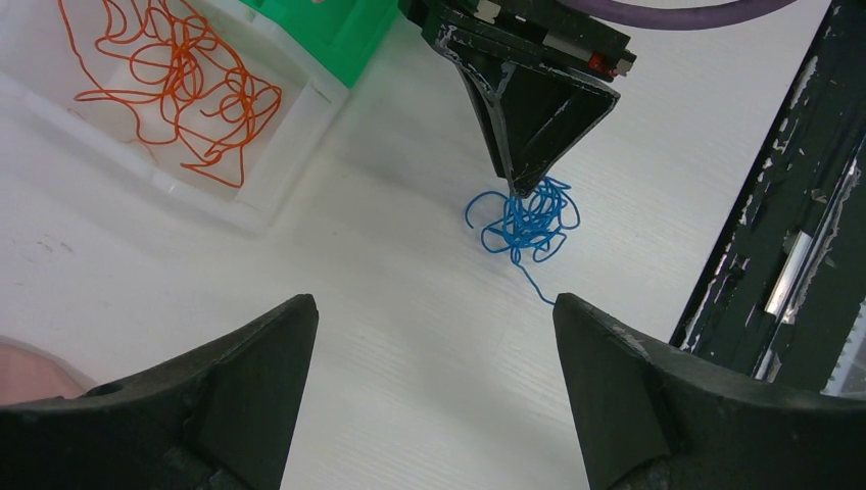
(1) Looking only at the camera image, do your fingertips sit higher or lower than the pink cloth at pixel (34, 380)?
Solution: higher
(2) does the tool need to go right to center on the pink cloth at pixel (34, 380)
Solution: no
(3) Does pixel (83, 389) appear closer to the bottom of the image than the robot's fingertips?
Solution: yes
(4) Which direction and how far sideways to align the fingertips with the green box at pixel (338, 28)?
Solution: 0.068 m left
